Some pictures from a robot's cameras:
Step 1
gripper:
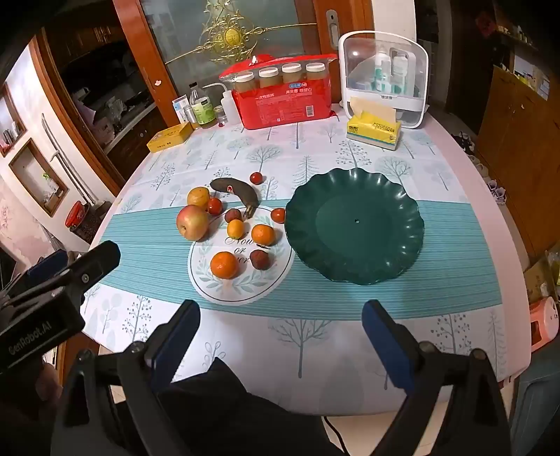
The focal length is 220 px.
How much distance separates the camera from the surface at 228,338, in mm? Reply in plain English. The depth at the surface at 228,338 is 291mm.
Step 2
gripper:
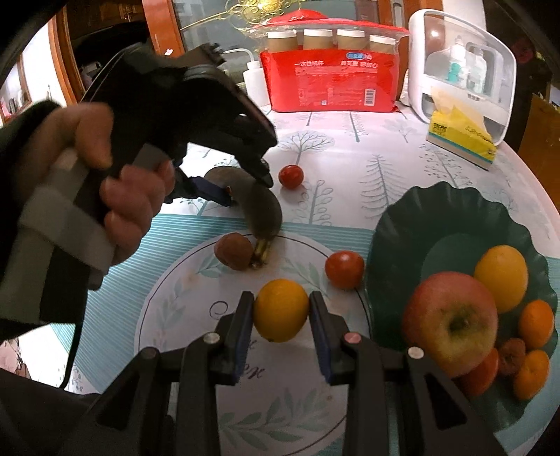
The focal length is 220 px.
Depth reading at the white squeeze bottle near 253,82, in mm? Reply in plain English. The white squeeze bottle near 253,82 has a depth from the camera of 425mm.
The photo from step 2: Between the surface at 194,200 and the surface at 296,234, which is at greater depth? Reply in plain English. Of the surface at 194,200 and the surface at 296,234, the one sitting further away is the surface at 194,200.
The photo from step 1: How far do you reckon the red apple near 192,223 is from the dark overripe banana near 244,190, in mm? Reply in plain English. The estimated distance from the dark overripe banana near 244,190 to the red apple near 192,223 is 123mm.
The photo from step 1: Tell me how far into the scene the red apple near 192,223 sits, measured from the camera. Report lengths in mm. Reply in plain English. The estimated depth of the red apple near 192,223 from the camera is 366mm.
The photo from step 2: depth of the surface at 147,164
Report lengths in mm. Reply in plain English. Seen from the camera, the surface at 147,164 lies at a depth of 90mm.
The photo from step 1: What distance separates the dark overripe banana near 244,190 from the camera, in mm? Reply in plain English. The distance between the camera and the dark overripe banana near 244,190 comes out to 420mm.
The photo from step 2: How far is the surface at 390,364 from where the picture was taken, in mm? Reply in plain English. The distance between the camera and the surface at 390,364 comes out to 63mm.
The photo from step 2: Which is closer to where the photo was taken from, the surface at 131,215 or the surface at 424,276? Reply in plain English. From the camera's viewpoint, the closer of the surface at 131,215 and the surface at 424,276 is the surface at 131,215.
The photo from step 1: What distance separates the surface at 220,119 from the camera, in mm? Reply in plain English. The depth of the surface at 220,119 is 699mm.
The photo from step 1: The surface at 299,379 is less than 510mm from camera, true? yes
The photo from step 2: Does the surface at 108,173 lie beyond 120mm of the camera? no
